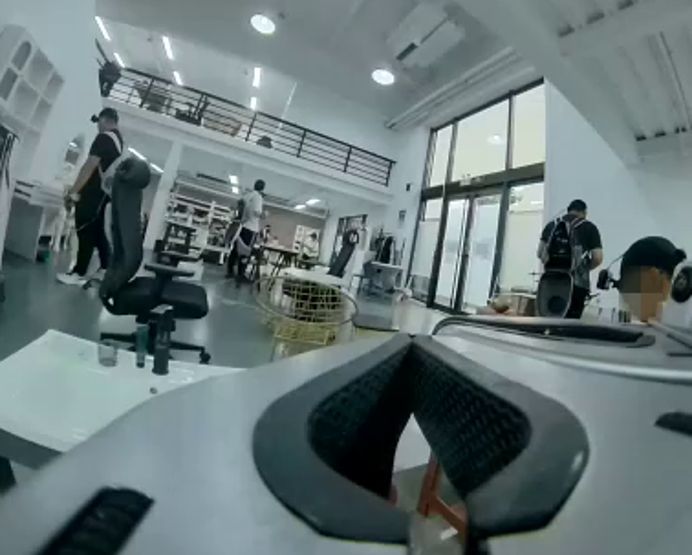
> Where along the depth axis is point column 434, row 158, counting from the camera, in metres?
Approximately 5.51 meters
> If you measured from the camera, how much farther would point column 511, row 261 be than point column 614, row 138, in metres?
Approximately 2.17 meters
> In this picture, how far from the camera is point column 235, row 21, in metres?
Approximately 4.13 meters
